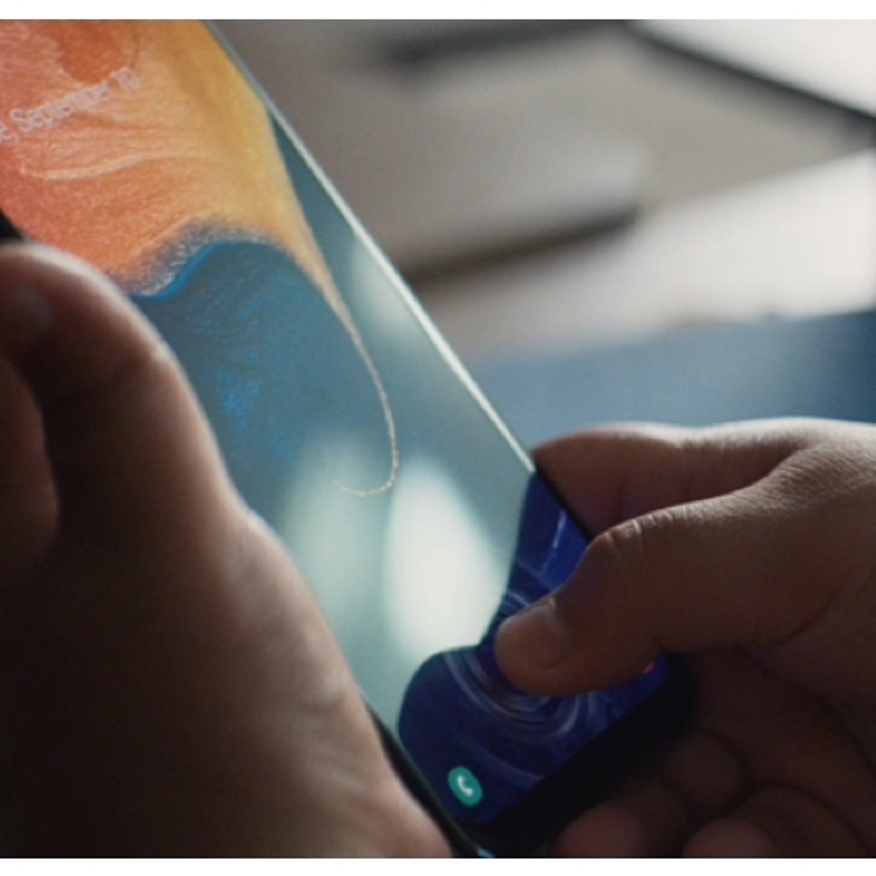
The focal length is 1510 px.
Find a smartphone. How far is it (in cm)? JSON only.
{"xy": [296, 385], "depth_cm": 21.0}
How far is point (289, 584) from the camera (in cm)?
19.9
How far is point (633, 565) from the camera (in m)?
0.212
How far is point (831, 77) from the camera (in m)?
0.230
